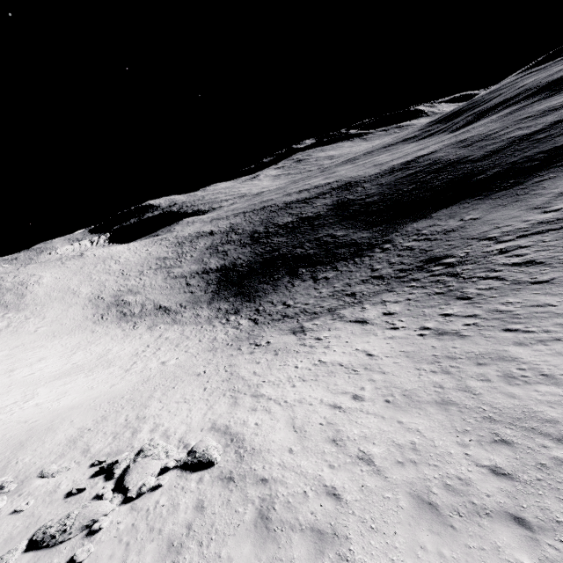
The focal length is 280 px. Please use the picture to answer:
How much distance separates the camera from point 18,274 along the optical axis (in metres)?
63.8

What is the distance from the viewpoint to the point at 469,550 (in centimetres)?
545

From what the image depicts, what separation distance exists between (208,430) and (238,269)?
44405mm

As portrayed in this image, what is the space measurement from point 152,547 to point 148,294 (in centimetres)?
5283

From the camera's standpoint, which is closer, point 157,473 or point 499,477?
point 499,477

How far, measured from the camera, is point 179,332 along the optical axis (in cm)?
3897

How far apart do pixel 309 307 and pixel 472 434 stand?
22678 mm

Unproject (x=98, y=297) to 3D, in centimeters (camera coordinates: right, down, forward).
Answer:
(-3592, 319, 5512)

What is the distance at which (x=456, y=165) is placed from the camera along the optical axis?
49344 mm

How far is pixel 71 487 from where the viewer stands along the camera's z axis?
1112 cm

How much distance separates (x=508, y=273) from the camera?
1770cm

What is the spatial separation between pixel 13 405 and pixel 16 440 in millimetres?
6326

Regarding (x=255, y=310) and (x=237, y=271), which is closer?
(x=255, y=310)

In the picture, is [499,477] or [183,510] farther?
[183,510]

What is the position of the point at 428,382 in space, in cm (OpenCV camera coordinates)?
(589, 403, 1125)

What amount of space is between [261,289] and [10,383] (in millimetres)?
29505

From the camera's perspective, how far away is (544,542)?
520 cm

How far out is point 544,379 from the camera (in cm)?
913

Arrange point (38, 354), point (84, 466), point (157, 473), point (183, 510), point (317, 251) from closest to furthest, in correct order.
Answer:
point (183, 510), point (157, 473), point (84, 466), point (38, 354), point (317, 251)

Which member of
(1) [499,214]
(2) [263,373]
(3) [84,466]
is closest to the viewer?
(3) [84,466]

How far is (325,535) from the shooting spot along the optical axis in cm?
657

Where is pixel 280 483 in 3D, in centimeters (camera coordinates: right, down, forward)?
(-4, 614, 855)

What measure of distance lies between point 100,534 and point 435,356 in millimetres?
13868
